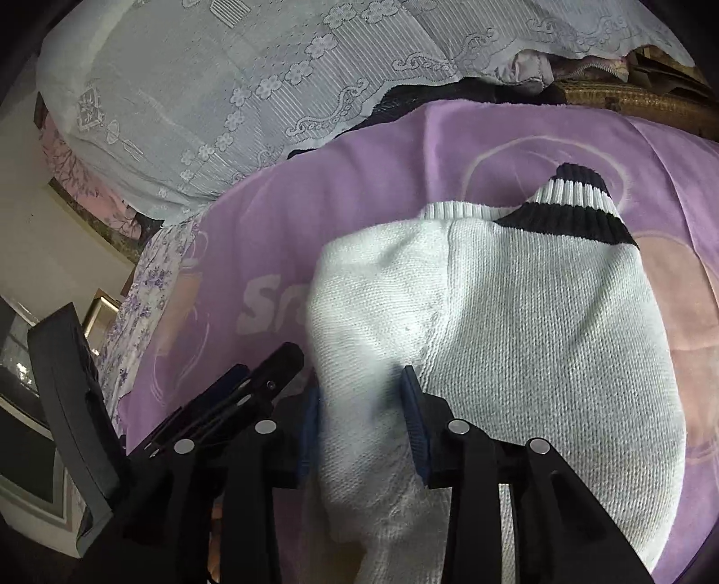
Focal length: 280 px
Distance of the purple blanket @ <405, 148> from the lens? Measure in centimeters. Tell me briefly.
It's about 27.5cm away.
What's the distance from my viewpoint to the small white knitted sweater @ <517, 324>? Measure in centimeters. Tell me briefly.
I'd estimate 10.8cm.
Can you tell me which is farther away, point <180, 254> or point <451, 471>? Tell me briefly.
Point <180, 254> is farther.
Seen from the camera, which is farther off, point <306, 176> or point <509, 270>? Tell me briefly.
Point <306, 176> is deeper.
